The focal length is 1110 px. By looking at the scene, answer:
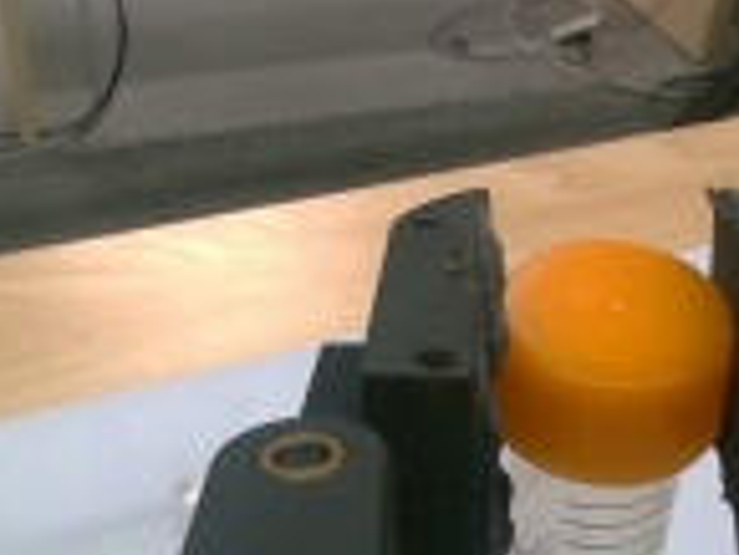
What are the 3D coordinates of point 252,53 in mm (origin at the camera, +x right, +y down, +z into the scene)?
(-192, -378, 1887)

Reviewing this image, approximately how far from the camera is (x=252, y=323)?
1.350 feet

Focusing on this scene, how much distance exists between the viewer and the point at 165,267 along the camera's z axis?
432 millimetres

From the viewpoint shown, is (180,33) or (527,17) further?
(527,17)

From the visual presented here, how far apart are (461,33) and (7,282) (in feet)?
5.462

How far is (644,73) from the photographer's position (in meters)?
1.917

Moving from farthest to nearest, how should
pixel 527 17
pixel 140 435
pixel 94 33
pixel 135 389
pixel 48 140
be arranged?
pixel 527 17 → pixel 94 33 → pixel 48 140 → pixel 135 389 → pixel 140 435

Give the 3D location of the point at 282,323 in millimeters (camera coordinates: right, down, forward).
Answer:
(-31, 17, 412)

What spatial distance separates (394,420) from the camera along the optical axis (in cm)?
7.8

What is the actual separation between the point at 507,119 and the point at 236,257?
1.388 m

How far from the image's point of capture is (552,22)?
6.744ft

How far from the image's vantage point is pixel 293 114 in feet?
5.723

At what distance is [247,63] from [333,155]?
0.997 ft

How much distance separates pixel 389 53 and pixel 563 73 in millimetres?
304

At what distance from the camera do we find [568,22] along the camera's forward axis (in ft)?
6.746

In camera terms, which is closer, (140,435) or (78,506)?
(78,506)

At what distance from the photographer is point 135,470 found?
1.086ft

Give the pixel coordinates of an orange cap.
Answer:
[614, 358]
